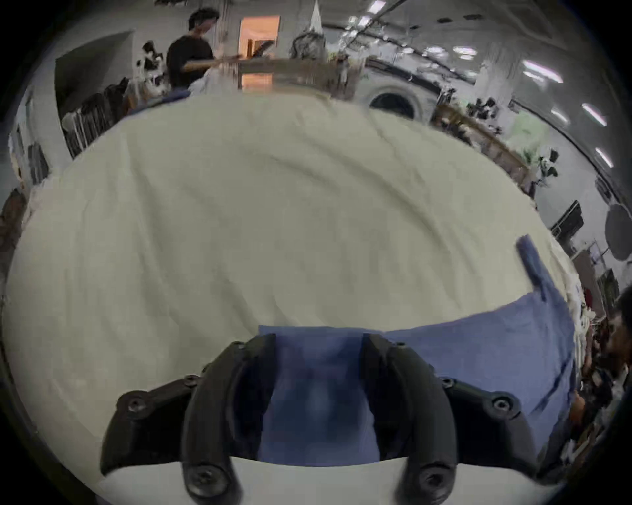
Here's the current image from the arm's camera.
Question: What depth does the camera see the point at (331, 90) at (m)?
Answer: It's about 1.130 m away.

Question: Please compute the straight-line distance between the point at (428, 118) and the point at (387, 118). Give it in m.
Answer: That's roughly 0.916 m.

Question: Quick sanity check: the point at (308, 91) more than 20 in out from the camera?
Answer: Yes.

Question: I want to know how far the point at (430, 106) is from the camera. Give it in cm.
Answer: Somewhere near 89.6 cm.

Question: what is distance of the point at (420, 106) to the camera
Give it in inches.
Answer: 36.1 in, roughly.

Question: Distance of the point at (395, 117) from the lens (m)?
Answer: That's 0.551 m.

